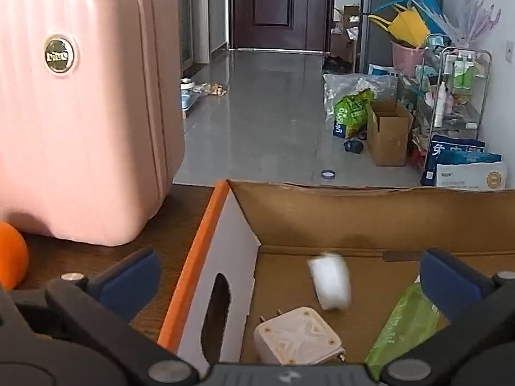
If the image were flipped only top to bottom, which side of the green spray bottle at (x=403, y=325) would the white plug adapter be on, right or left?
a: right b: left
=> b
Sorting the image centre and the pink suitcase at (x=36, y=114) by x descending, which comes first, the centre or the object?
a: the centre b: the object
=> a
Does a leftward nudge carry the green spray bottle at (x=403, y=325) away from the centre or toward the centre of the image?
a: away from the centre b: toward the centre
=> b
